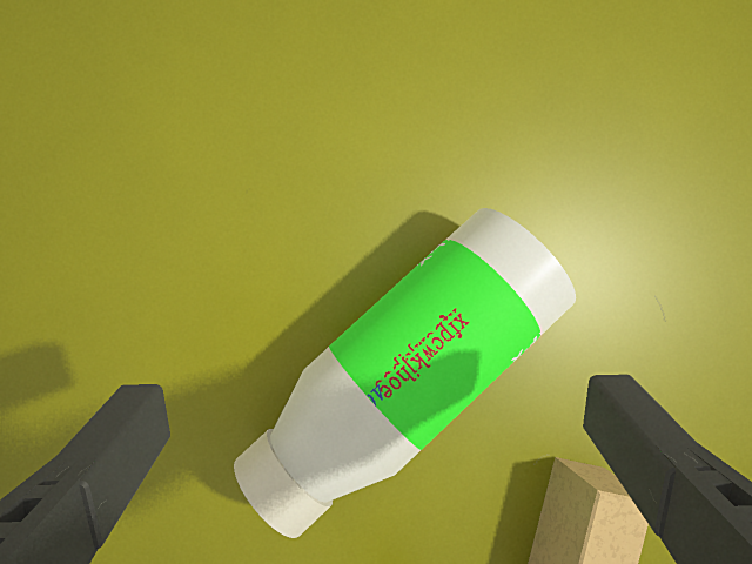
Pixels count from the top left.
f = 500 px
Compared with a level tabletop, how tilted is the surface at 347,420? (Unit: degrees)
approx. 17 degrees

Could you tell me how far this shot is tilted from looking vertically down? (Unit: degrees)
approx. 8 degrees

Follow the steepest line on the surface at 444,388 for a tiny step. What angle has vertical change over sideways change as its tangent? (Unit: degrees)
approx. 17 degrees

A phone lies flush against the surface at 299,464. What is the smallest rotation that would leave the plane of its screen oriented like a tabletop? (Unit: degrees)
approx. 28 degrees

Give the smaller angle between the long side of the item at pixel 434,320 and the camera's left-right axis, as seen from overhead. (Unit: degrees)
approx. 42 degrees

